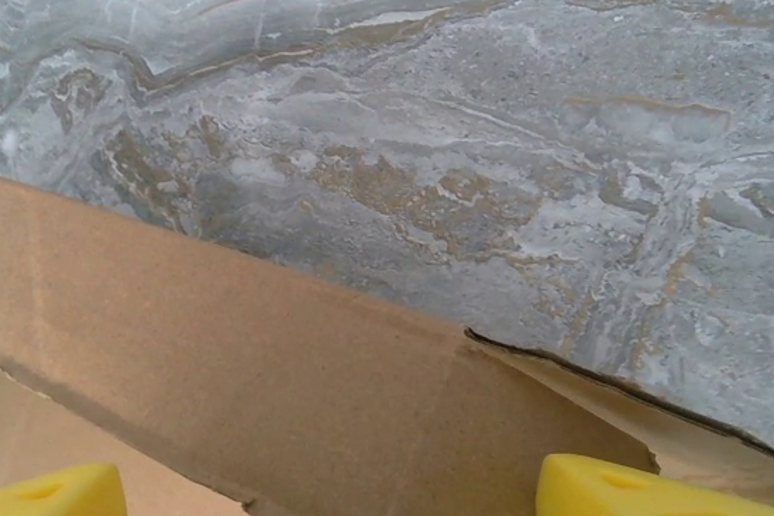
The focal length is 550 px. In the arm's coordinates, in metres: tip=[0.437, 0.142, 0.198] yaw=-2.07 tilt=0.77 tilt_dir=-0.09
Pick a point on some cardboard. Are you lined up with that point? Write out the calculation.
Cardboard: pixel (387, 437)
Where the gripper would land if it went straight down: (353, 478)
Offset right in the picture ≈ 0.006 m
Offset up in the picture ≈ 0.008 m
Picture right, in the arm's axes = (cos(yaw), sin(yaw)) = (cos(-2.07), sin(-2.07)) = (-0.479, -0.878)
Picture up, in the arm's axes = (-sin(yaw), cos(yaw)) = (0.878, -0.479)
Move = offset right × picture right + offset up × picture up = 0.006 × (-0.479, -0.878) + 0.008 × (0.878, -0.479) = (0.004, -0.009) m
Target = tip + move = (0.437, 0.142) + (0.004, -0.009) = (0.441, 0.133) m
Length of the move = √(0.004² + (-0.009)²) = 0.010 m
Lined up (within 0.02 m)? 0.010 < 0.02, so yes
